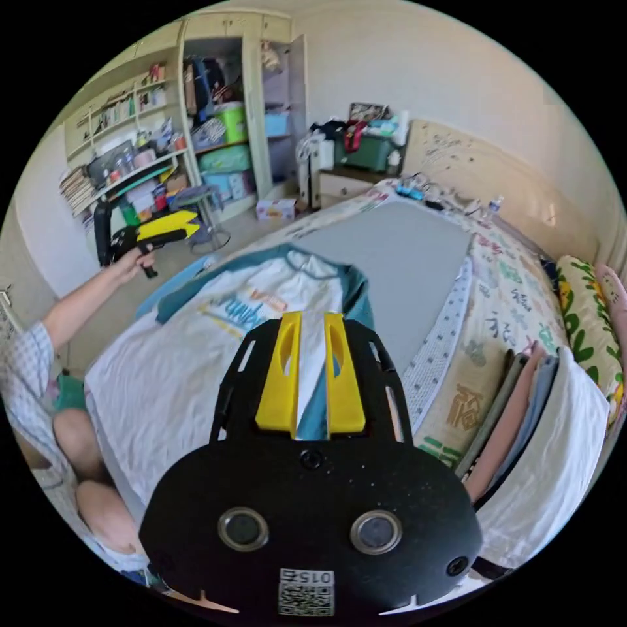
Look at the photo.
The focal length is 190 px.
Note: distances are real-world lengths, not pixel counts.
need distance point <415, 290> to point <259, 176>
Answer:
224.7 cm
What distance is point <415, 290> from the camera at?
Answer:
46.9 cm
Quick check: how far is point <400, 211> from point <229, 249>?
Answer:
146.0 cm
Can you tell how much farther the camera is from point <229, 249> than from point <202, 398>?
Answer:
127.4 cm
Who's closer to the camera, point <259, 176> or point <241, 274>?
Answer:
Point <241, 274>
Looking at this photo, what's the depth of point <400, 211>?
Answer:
84.9 cm
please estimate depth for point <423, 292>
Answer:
46.7 cm
